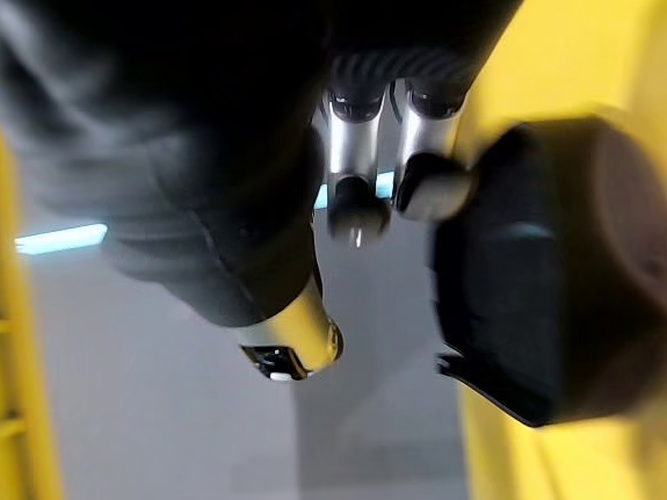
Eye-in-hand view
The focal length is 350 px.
Operator: Is the camera more than 10 inches away from the spot at 617,306?
Robot: No.
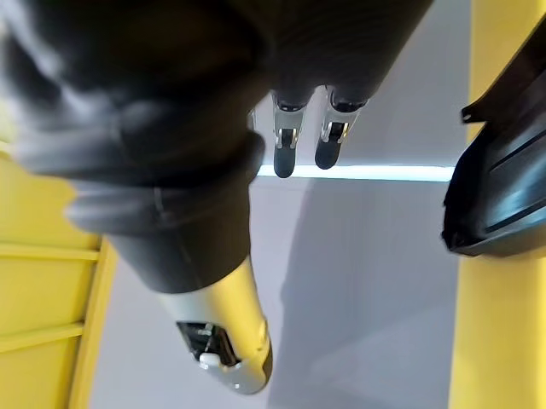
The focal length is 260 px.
Operator: Is the camera more than 20 inches away from the spot at 350,264?
Robot: Yes.
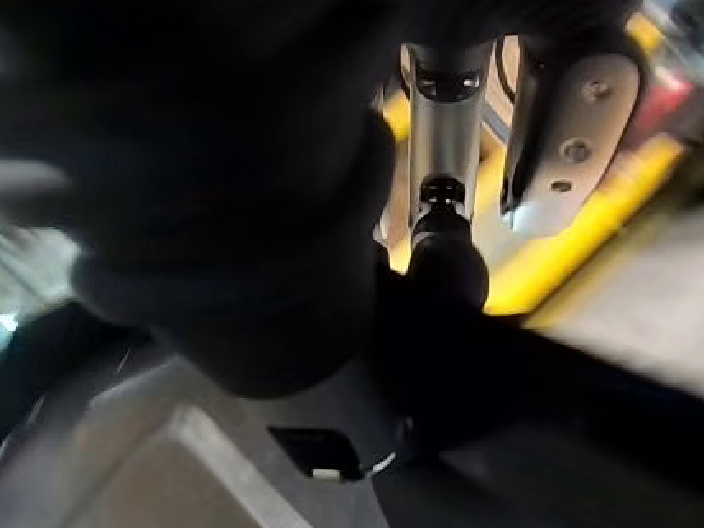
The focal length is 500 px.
Operator: Is the camera more than 1.3 inches away from the spot at 578,117?
Robot: Yes.
